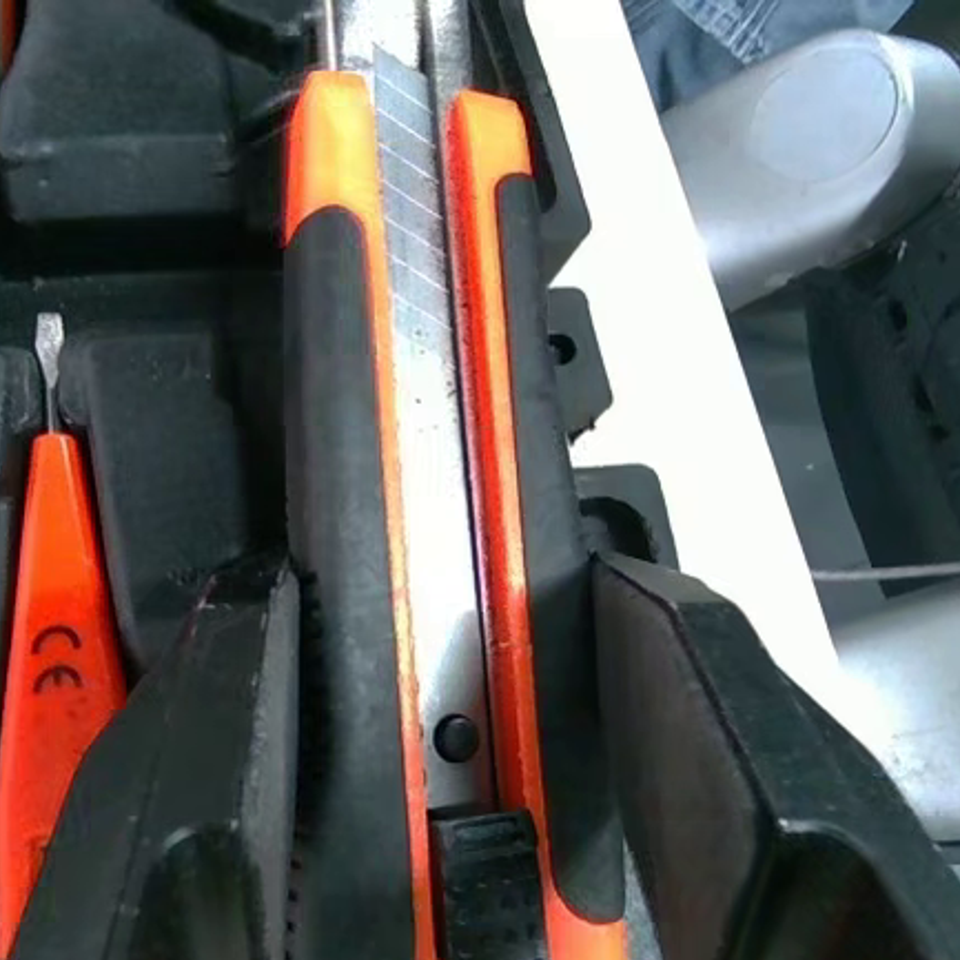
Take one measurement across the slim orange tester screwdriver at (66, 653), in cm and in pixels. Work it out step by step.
True size ≈ 1.4 cm
Opposite edges: (9, 648), (121, 658)
Size in the image = √((121 - 9)² + (658 - 648)²) = 112 px
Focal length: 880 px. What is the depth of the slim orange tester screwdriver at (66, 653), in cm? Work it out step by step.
Distance from the camera = focal length · true size / size in the image = 880 · 1.4 / 112 = 11.0 cm
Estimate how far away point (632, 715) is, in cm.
9.0
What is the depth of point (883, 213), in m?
0.336
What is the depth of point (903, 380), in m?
0.365
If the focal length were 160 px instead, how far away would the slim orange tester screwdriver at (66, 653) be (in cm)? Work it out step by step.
Distance from the camera = focal length · true size / size in the image = 160 · 1.4 / 112 = 2.0 cm
